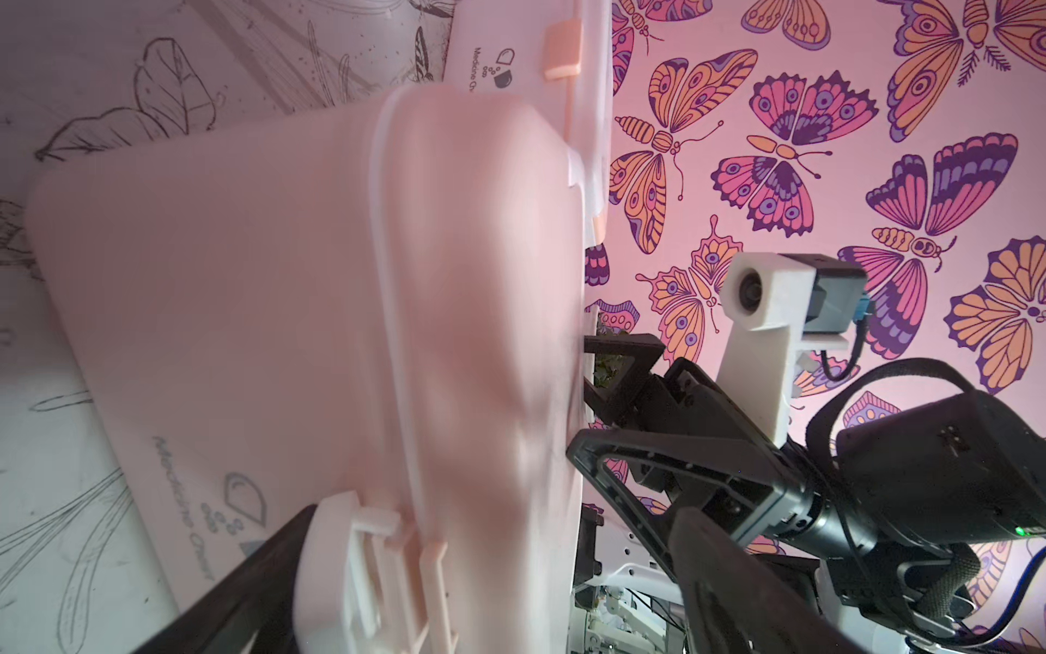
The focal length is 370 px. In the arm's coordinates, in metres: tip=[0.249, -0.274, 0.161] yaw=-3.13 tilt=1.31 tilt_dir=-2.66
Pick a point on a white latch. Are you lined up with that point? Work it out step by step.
White latch: pixel (351, 565)
Spot straight below the gripper: (220, 478)
Gap right in the picture: about -0.026 m (measured parallel to the ground, though from here the point appears right of the landing spot)
Gap up in the picture: about 0.002 m
Picture right, in the arm's axes = (cos(yaw), sin(yaw)) = (cos(-3.13), sin(-3.13)) = (-1.000, -0.012)
Picture up, in the arm's axes = (-sin(yaw), cos(yaw)) = (0.012, -1.000)
Move = gap right * picture right + gap up * picture up = -0.026 * (-1.000, -0.012) + 0.002 * (0.012, -1.000) = (0.026, -0.002) m
Target = tip + move = (0.249, -0.274) + (0.026, -0.002) = (0.275, -0.276) m
Distance to move = sqrt(0.026^2 + (-0.002)^2) = 0.026 m
Lined up (within 0.02 m)? 0.026 >= 0.02, so no
